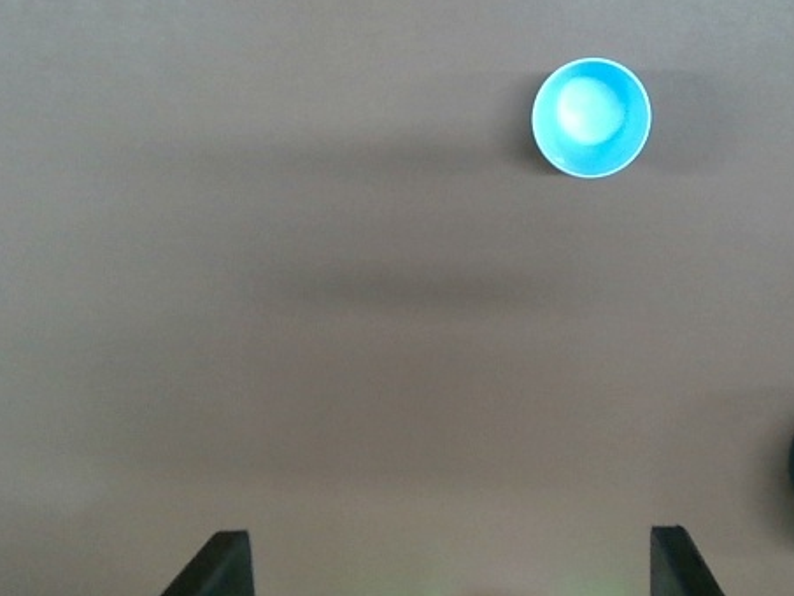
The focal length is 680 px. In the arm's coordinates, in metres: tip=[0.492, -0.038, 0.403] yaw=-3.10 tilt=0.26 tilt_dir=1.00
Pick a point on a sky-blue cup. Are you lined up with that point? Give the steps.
Sky-blue cup: pixel (593, 104)
Where the gripper would land: (555, 203)
Error right in the image ~ 0.027 m
Error up in the image ~ 0.078 m
Image right, in the arm's axes = (cos(yaw), sin(yaw)) = (cos(-3.10), sin(-3.10)) = (-0.999, -0.042)
Image up, in the arm's axes = (-sin(yaw), cos(yaw)) = (0.042, -0.999)
Move = error right * image right + error up * image up = 0.027 * (-0.999, -0.042) + 0.078 * (0.042, -0.999) = (-0.024, -0.079) m
New position = tip + move = (0.492, -0.038) + (-0.024, -0.079) = (0.468, -0.117) m
Distance to move = sqrt((-0.024)**2 + (-0.079)**2) = 0.083 m
Lined up (within 0.02 m)? 0.083 >= 0.02, so no
